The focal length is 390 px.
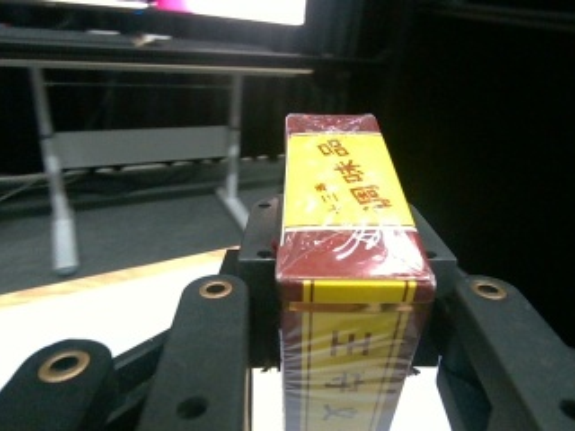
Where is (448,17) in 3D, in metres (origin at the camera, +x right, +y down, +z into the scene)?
(0.508, -0.627, 1.217)

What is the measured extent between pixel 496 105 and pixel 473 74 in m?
0.13

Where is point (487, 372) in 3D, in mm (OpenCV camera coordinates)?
(31, 24, 60)

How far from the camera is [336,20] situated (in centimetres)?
213.9

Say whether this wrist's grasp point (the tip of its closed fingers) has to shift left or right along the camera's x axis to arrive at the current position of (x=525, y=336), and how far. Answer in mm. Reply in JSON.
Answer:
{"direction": "right", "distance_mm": 27}

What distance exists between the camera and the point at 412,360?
80 mm

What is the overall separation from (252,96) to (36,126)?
109.2 cm

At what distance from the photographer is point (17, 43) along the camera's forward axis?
34.55 inches

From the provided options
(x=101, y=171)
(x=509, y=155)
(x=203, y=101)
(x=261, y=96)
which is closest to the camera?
(x=509, y=155)

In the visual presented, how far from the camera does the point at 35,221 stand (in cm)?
163.8

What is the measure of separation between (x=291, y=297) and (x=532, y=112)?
45.27 inches

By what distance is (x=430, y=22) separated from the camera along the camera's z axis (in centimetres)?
128.0

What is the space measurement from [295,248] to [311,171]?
26mm

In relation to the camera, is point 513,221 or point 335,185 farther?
point 513,221

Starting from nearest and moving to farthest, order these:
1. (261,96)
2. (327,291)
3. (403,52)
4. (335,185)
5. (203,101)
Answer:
(327,291) < (335,185) < (403,52) < (203,101) < (261,96)

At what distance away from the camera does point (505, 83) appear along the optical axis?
1.05 meters

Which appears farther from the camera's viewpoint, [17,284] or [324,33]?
[324,33]

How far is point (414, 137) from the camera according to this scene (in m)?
1.38

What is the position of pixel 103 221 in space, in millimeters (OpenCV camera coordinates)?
(-794, 27, 1692)

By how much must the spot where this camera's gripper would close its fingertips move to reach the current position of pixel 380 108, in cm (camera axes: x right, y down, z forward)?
(33.1, -40.2, 132.1)

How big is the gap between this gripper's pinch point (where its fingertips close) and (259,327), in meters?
0.04

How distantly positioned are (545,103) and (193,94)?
4.774 feet

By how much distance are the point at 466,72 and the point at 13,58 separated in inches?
47.20

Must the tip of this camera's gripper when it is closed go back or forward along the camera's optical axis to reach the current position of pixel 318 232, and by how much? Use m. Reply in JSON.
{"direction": "back", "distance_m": 0.036}

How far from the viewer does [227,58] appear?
1125mm

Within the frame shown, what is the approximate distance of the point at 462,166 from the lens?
119.7 centimetres

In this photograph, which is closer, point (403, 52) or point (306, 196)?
point (306, 196)
